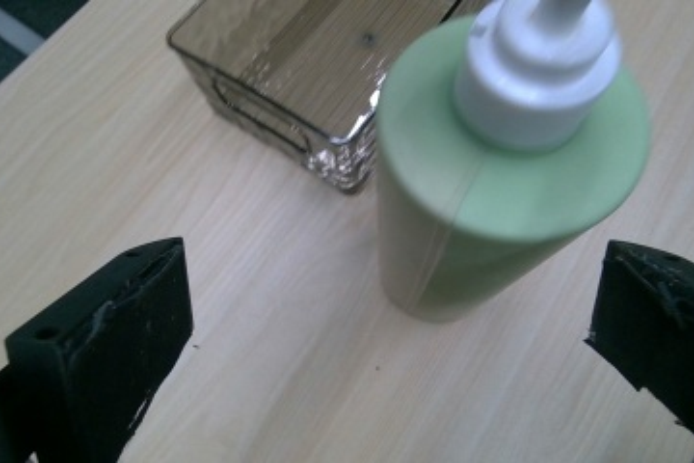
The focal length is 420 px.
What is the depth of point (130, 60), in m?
0.375
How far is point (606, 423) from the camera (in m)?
0.255
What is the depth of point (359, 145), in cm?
25.9
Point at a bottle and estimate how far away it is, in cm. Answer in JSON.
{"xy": [513, 130], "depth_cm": 10.6}
